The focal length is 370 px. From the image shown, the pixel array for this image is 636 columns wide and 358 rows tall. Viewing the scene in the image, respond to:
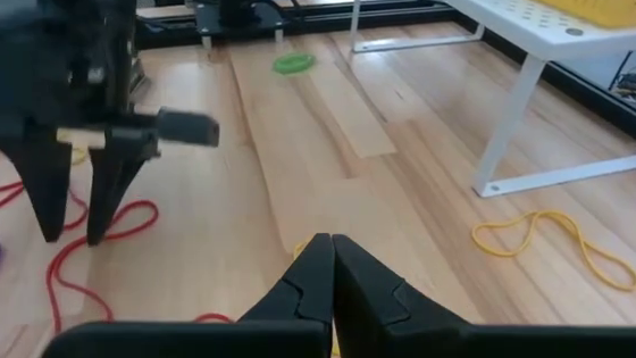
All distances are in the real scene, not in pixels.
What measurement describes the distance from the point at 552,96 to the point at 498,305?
0.33 meters

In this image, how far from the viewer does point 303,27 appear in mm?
575

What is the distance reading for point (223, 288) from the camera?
0.25m

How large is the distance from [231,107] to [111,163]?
0.665ft

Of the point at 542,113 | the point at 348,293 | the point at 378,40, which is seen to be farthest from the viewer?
the point at 378,40

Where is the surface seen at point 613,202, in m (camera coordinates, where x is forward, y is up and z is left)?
(0.326, -0.021, -0.255)

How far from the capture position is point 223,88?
44.8cm

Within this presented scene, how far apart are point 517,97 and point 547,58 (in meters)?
0.03

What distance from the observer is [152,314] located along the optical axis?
0.23 meters

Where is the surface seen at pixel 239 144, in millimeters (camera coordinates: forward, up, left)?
(365, 34, 79)

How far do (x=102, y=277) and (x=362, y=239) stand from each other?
18.9 centimetres

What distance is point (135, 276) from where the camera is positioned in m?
0.25

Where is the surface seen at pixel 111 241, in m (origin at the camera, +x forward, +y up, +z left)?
(0.270, -0.048, 0.157)

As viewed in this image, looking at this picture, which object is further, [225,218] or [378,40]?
[378,40]

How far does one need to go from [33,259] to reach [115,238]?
57 millimetres

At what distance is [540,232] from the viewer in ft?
0.97

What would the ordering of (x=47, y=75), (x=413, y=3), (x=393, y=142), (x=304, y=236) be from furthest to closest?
(x=413, y=3)
(x=393, y=142)
(x=304, y=236)
(x=47, y=75)

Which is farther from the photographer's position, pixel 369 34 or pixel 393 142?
pixel 369 34

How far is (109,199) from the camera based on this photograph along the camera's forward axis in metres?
0.24

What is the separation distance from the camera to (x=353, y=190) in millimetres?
323

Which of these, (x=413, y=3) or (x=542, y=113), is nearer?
(x=542, y=113)

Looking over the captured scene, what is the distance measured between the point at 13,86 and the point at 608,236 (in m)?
0.41

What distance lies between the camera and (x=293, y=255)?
270 mm
